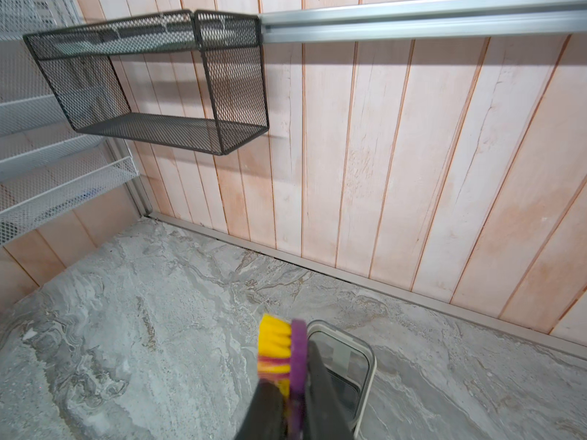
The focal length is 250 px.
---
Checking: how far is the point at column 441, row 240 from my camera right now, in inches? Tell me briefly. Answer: About 15.5 inches.
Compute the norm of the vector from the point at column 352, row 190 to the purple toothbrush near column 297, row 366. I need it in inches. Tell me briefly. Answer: Somewhere around 15.1 inches.
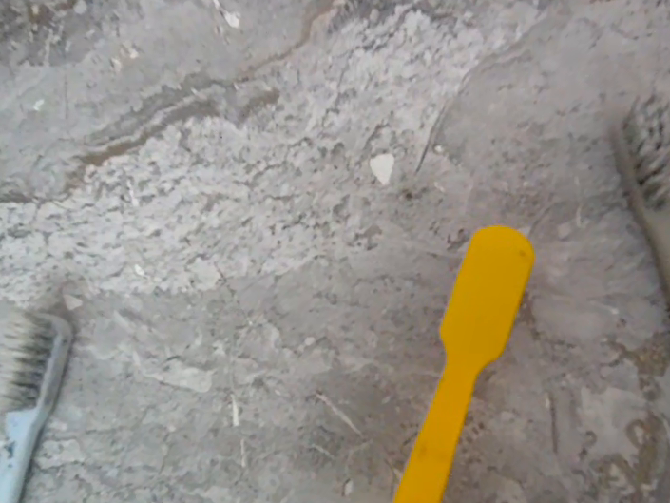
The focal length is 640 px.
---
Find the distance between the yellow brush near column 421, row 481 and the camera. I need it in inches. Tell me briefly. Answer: It's roughly 4.6 inches from the lens.
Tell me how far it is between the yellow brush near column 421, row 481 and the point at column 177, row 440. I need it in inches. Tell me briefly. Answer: Roughly 2.3 inches in a straight line.
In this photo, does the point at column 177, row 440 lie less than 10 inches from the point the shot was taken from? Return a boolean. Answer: True
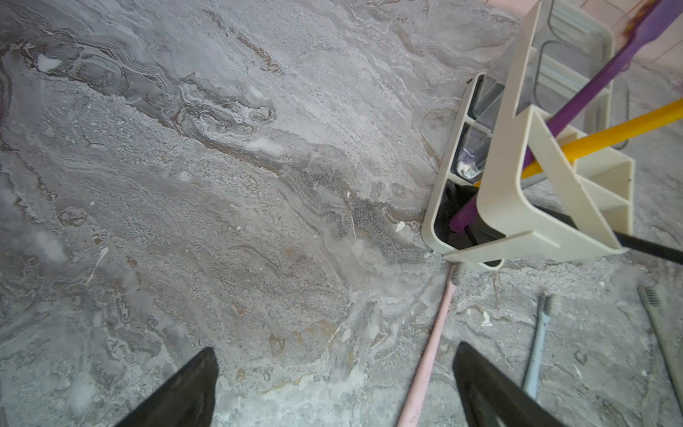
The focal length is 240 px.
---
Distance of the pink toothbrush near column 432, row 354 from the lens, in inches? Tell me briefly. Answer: Approximately 8.4 inches.
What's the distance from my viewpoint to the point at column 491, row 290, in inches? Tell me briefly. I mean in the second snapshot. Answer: Around 4.7 inches.
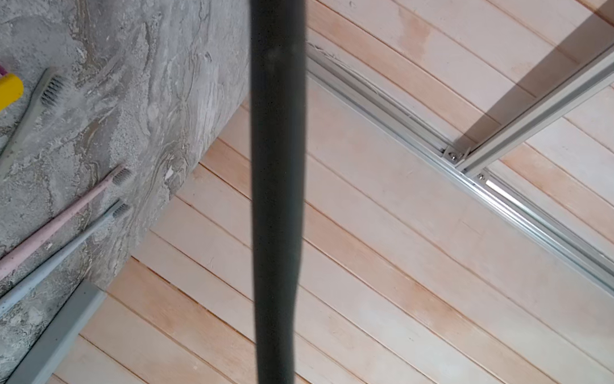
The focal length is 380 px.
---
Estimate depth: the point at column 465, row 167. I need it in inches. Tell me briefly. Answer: About 27.2 inches.
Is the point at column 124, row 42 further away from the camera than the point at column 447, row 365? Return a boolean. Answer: False
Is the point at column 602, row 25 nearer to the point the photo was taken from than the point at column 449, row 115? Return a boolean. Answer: True
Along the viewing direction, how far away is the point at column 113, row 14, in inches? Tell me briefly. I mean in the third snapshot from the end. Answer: It's roughly 6.2 inches from the lens.
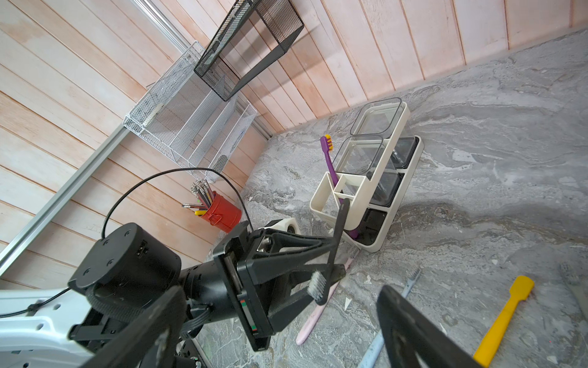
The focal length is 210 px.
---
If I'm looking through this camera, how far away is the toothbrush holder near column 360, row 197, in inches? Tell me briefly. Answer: It's 12.3 inches away.
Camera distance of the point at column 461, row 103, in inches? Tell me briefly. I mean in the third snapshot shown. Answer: Approximately 11.9 inches.
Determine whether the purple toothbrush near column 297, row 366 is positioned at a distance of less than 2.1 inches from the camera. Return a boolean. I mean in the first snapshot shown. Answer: False
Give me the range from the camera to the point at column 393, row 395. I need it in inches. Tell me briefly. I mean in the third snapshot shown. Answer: 8.0 inches, roughly.
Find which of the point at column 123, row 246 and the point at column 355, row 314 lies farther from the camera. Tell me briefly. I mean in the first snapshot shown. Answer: It would be the point at column 123, row 246.
